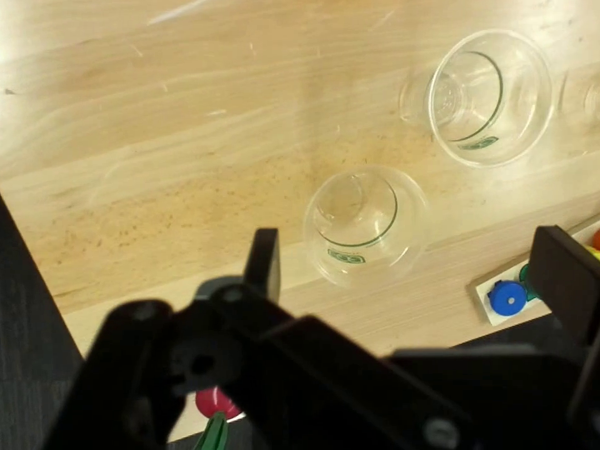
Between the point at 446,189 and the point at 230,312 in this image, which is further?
the point at 446,189

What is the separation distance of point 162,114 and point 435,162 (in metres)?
0.25

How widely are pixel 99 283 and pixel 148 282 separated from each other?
4.2 cm

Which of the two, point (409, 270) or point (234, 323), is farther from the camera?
point (409, 270)

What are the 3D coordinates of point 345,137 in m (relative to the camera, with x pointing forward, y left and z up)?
(0.415, -0.042, 0.080)

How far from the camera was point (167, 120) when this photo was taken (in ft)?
1.33

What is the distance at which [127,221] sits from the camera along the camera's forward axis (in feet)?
1.38

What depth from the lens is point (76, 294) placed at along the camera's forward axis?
0.43m

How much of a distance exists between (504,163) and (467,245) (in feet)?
0.28

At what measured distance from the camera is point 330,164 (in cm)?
41.9

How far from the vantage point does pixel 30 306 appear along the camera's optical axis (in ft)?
4.62

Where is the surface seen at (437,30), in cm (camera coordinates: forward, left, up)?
(40.2, -12.2, 17.3)

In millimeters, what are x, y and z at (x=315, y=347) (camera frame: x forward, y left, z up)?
(87, -3, -23)

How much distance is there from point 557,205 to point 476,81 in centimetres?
14.8

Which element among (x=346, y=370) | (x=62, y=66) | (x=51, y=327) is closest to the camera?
(x=346, y=370)

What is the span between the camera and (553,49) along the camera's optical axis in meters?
0.41

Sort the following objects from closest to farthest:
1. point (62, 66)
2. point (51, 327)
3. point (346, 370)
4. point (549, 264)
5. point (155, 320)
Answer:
point (346, 370) → point (155, 320) → point (549, 264) → point (62, 66) → point (51, 327)

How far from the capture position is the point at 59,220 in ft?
1.38

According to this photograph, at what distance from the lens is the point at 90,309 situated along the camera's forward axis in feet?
1.43

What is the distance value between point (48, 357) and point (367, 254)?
4.411 feet

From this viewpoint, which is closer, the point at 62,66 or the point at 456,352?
the point at 456,352

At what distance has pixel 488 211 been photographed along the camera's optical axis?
43.5 centimetres

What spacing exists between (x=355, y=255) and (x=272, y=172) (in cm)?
11.1
